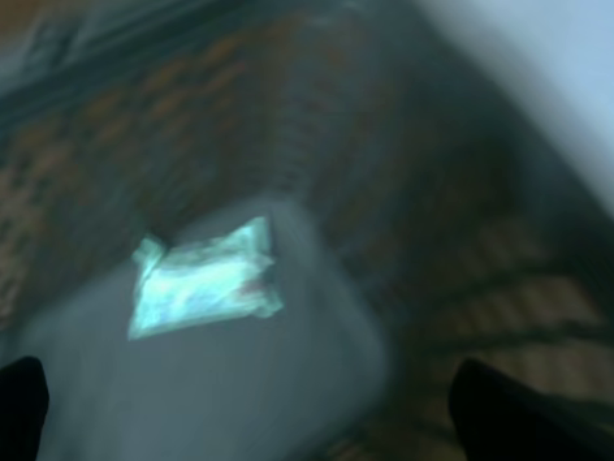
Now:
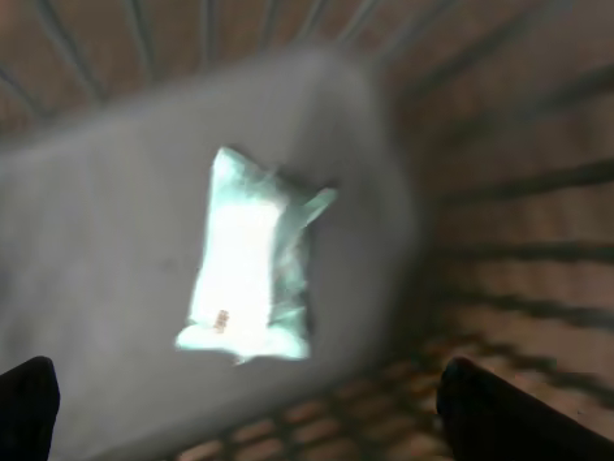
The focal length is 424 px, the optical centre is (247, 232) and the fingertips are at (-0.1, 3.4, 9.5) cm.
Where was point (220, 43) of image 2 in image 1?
[190, 211]
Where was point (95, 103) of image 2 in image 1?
[104, 270]
